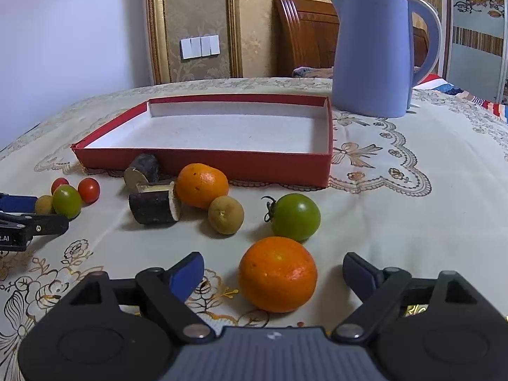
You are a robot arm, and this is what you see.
**To grasp the small yellowish fruit at (x=225, y=211), what opening width is needed?
a: 7cm
b: 3cm
c: 4cm**
b

**Not the pixel distance, the real one: how far is the blue kettle at (x=375, y=78) from the box at (x=256, y=138)?
a: 10cm
b: 15cm
c: 23cm
d: 36cm**
c

**Please tell me whether the green tomato at (x=67, y=201) or the blue kettle is farther from the camera.
a: the green tomato
b: the blue kettle**
b

